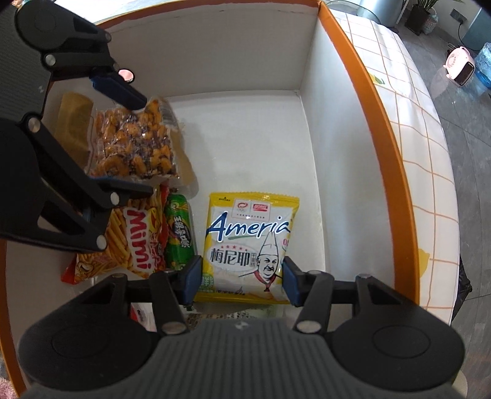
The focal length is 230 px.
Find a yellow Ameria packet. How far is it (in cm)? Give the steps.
Location: (250, 245)
Endpoints: (243, 301), (255, 192)
Size in pixels = √((255 − 243)² + (301 − 192)²) = 110 px
True size ≈ 7.0 cm
Depth = focal length × true size / size in pixels = 230 × 7.0 / 110 = 14.6 cm
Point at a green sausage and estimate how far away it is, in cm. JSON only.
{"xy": [179, 233], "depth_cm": 17.5}
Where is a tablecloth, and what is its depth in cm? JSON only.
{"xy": [408, 122], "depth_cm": 21.2}
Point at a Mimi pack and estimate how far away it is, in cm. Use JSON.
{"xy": [134, 242], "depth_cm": 15.0}
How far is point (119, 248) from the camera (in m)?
0.14
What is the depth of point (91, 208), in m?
0.11
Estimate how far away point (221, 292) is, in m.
0.14
